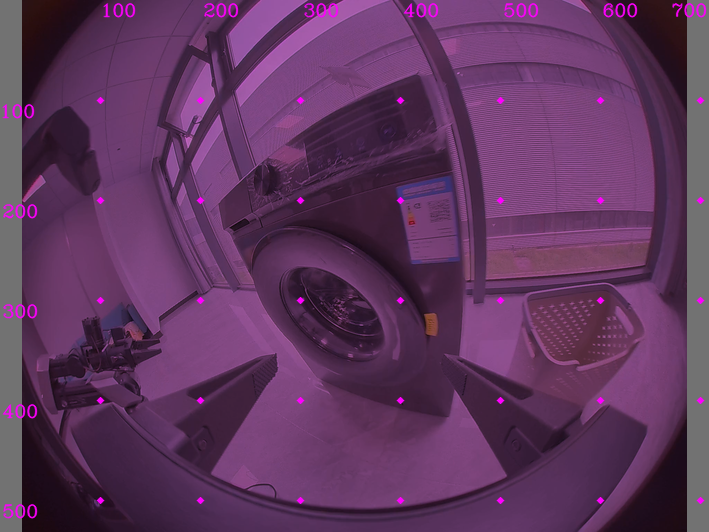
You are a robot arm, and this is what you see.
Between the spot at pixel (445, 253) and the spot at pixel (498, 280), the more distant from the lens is the spot at pixel (498, 280).
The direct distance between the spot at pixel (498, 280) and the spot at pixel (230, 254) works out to 2.930 m.
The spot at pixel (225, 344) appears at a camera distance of 1.221 m.
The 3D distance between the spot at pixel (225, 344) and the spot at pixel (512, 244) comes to 2.102 m.
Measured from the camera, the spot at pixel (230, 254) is 2.210 m away.
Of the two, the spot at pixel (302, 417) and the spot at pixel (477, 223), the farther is the spot at pixel (477, 223).
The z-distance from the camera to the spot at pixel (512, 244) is 0.755 m.
